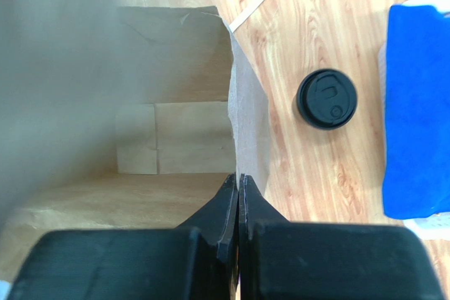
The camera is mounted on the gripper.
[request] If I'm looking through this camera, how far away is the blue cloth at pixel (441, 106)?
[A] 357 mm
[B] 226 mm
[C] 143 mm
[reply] A
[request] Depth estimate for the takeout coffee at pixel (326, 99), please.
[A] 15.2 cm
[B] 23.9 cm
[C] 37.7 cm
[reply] C
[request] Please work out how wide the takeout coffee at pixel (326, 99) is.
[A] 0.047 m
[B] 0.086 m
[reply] B
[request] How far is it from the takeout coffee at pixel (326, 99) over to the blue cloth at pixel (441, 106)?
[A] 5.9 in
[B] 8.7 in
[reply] A
